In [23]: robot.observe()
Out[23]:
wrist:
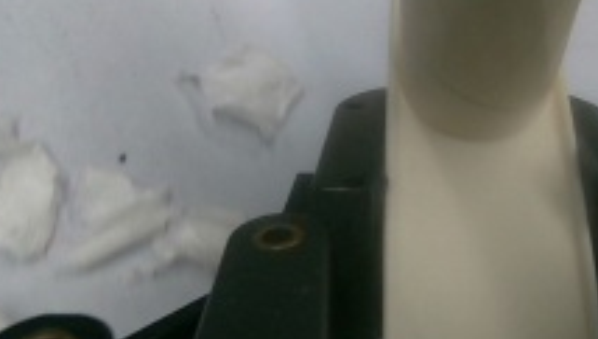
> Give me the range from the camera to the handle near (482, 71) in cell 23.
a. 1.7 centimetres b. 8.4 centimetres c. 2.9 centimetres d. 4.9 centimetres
b
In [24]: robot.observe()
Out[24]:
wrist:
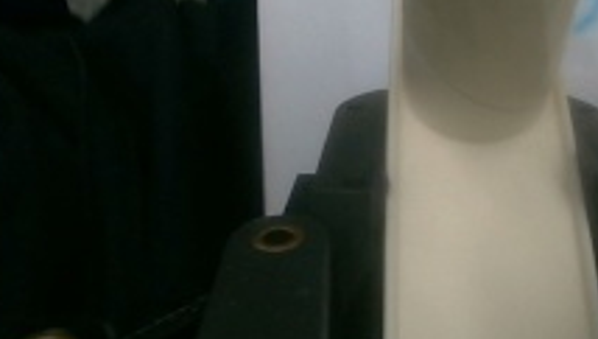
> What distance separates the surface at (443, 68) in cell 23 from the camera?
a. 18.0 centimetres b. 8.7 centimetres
b
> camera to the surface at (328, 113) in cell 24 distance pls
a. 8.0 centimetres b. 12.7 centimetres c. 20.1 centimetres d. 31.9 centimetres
c
